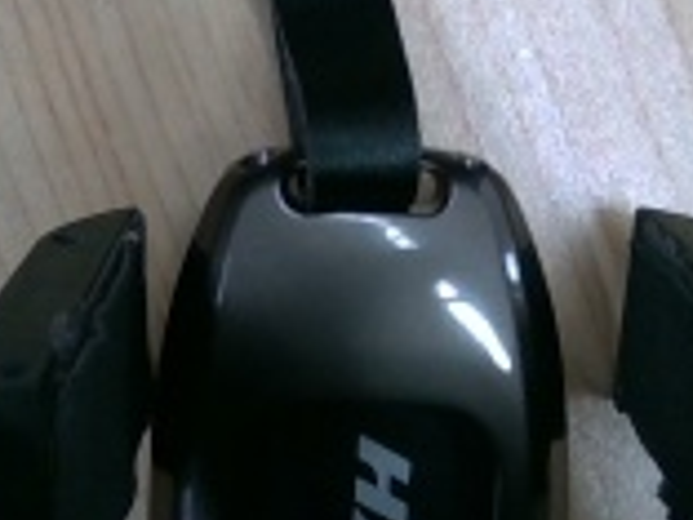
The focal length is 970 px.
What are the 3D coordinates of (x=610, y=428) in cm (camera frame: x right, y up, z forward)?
(3.0, -1.9, 11.2)

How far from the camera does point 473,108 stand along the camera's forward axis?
0.357 ft

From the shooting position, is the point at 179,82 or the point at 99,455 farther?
the point at 179,82

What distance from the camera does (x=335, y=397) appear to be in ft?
0.301

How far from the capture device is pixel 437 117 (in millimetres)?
109

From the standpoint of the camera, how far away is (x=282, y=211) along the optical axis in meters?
0.092

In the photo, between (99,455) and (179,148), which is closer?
(99,455)

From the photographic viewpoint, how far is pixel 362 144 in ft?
0.300

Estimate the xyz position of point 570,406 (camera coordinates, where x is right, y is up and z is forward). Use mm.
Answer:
(25, -17, 112)

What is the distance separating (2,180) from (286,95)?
0.113ft

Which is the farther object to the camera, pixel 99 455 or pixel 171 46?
pixel 171 46

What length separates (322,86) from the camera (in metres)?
0.093

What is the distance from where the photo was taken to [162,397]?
0.083 meters

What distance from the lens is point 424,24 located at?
0.108 meters

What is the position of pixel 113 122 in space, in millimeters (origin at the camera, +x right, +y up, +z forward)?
(-26, 16, 108)

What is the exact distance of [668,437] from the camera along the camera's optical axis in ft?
0.282

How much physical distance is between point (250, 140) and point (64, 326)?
43 millimetres

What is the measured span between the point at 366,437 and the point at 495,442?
0.012 metres

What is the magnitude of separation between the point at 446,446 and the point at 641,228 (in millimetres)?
27
